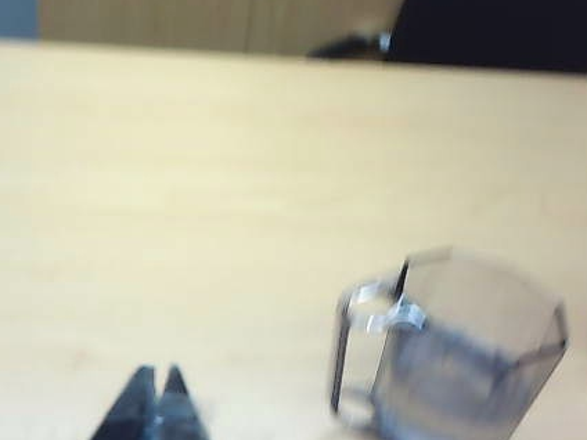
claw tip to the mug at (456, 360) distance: 24 cm.
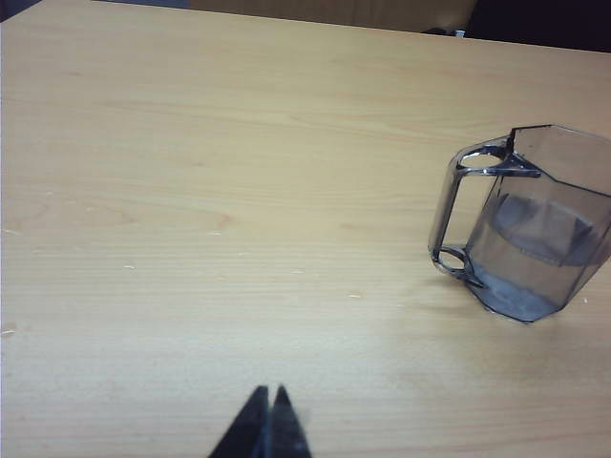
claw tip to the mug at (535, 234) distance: 20 cm.
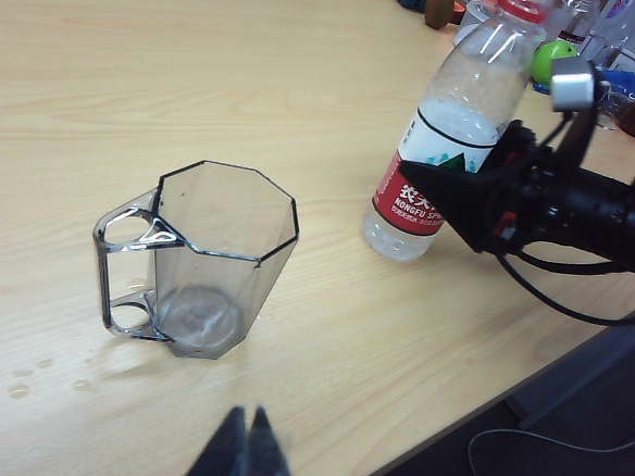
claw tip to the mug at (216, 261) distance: 16 cm.
